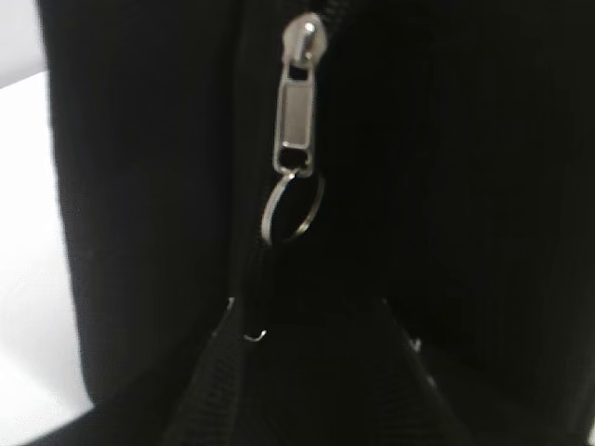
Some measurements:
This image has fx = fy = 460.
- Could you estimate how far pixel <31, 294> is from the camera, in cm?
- 22.7cm.
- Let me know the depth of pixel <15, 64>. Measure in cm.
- 41.9cm.
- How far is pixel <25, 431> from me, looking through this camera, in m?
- 0.174m.
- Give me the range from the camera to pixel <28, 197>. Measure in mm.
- 287mm.
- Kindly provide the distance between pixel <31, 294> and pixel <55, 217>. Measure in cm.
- 6.0cm.
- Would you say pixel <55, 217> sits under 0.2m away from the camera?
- No.
